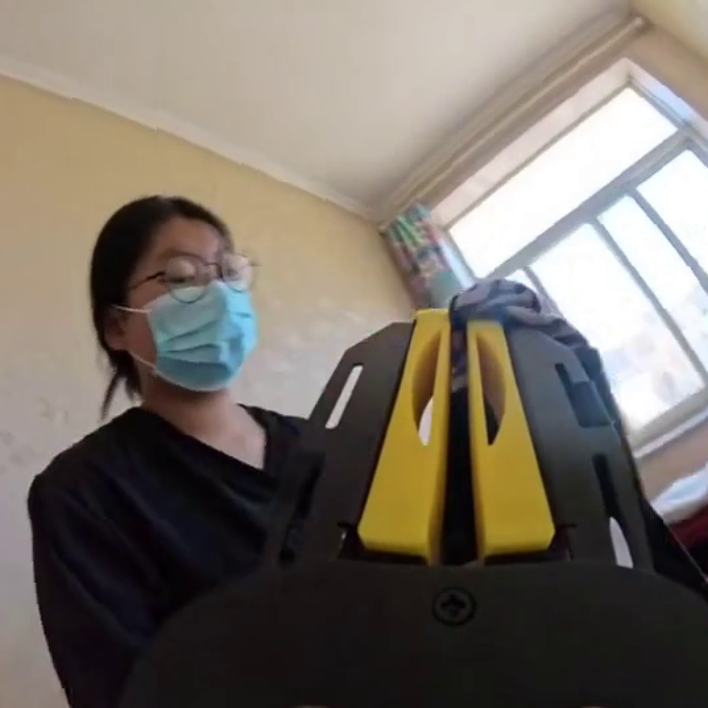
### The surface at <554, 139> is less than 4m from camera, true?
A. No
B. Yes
B. Yes

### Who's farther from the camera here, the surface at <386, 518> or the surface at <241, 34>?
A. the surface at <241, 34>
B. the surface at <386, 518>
A. the surface at <241, 34>

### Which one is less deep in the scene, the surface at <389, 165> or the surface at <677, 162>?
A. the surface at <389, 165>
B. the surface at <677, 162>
B. the surface at <677, 162>

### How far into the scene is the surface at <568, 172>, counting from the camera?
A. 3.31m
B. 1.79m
B. 1.79m

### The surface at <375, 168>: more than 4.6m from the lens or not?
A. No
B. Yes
A. No

